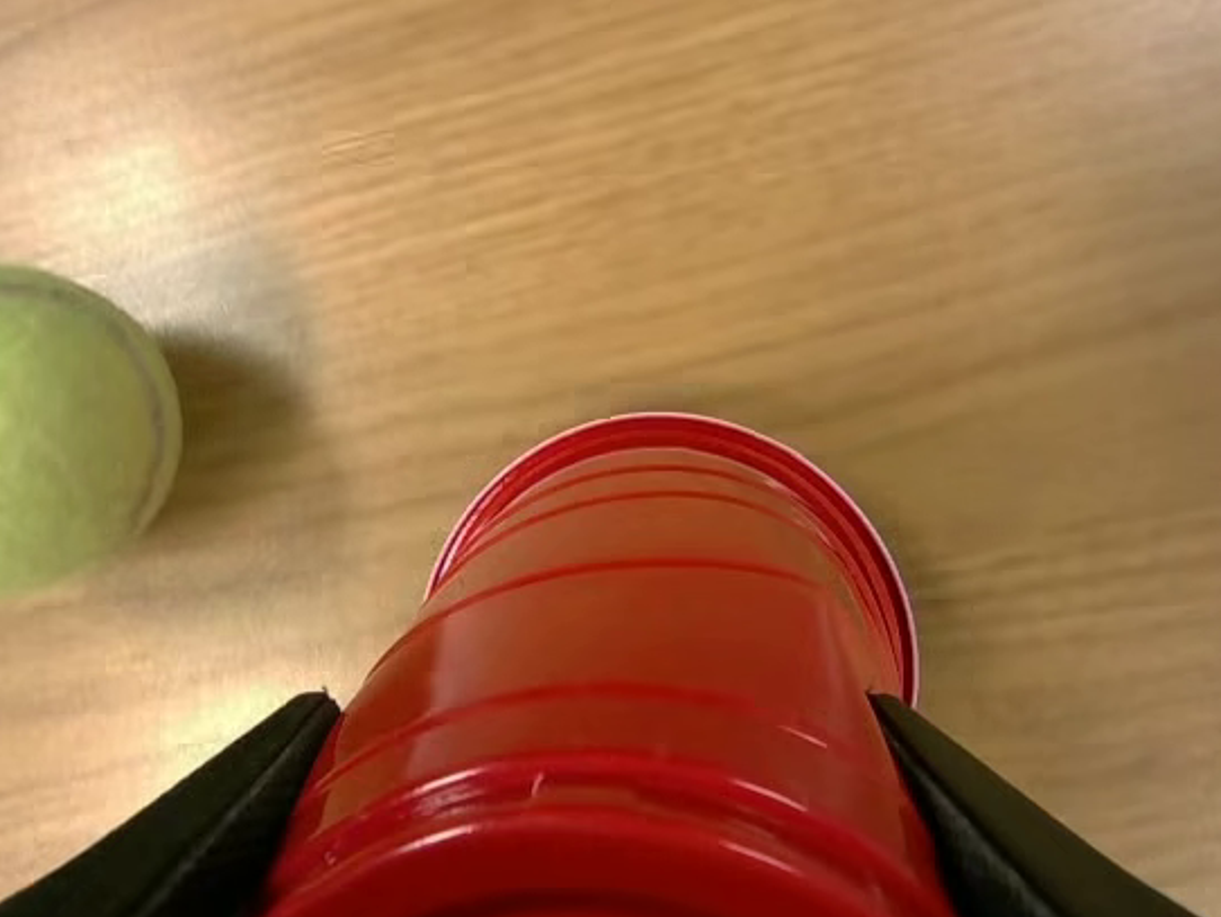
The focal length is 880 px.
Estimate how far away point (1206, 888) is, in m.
0.18
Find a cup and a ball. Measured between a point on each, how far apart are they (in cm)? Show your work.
Cup: at (647, 744), depth ≈ 7.0 cm
Ball: at (16, 426), depth ≈ 14.7 cm
Offset in the image plane ≈ 10.6 cm
Depth offset = 14.7 - 7.0 = 7.7 cm
Straight-line distance = √(offset in the image plane² + depth offset²) = √(10.6² + 7.7²) = 13.1 cm
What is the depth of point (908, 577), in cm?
18.6
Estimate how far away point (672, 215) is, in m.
0.20
